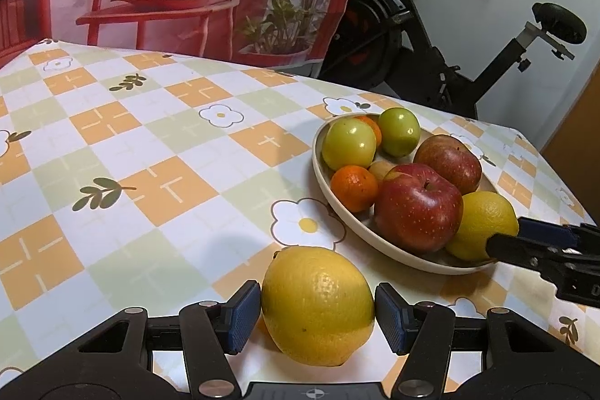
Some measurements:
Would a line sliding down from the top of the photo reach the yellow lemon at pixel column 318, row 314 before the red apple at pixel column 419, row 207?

no

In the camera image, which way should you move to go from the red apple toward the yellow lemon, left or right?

left

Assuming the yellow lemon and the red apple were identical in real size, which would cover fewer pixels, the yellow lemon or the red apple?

the red apple

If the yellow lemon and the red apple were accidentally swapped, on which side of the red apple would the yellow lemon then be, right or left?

right

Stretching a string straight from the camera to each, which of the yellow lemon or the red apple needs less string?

the yellow lemon

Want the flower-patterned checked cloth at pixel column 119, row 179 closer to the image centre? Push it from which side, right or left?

left

